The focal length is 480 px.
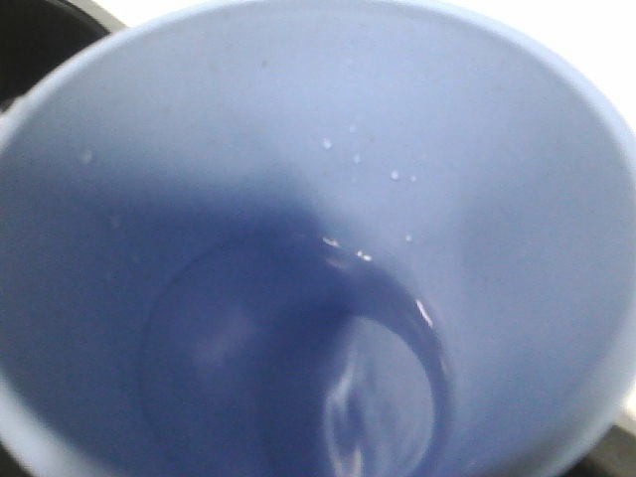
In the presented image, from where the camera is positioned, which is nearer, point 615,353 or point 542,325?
point 615,353

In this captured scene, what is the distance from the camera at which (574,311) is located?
12.2 centimetres

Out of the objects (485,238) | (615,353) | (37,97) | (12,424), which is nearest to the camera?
(12,424)

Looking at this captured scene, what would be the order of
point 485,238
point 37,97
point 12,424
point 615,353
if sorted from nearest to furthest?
point 12,424 < point 615,353 < point 37,97 < point 485,238

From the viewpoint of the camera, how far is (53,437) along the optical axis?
86 mm

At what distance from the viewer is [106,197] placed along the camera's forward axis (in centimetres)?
14.6

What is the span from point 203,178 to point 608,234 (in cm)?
11.8

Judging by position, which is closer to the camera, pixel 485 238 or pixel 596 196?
pixel 596 196

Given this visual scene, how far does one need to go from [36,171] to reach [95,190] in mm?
19

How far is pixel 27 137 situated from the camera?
125mm

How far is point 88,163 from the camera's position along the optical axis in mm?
140

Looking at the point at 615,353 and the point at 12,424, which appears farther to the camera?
the point at 615,353

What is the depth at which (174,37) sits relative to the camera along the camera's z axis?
14.3 centimetres

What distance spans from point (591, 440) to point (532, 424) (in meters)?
0.013

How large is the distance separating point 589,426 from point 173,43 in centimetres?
14.4

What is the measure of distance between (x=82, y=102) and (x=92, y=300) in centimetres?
5.6

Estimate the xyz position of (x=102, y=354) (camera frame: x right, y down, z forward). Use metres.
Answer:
(-0.064, 0.037, 0.143)

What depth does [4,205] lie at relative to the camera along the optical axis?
0.115 meters

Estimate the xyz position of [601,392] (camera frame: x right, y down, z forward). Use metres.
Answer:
(0.060, 0.035, 0.105)

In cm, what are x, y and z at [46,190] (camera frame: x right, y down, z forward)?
(-7.2, -1.0, 12.8)

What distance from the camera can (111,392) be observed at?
141 mm

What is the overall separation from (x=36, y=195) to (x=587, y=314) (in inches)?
5.51

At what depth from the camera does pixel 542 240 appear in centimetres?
14.2
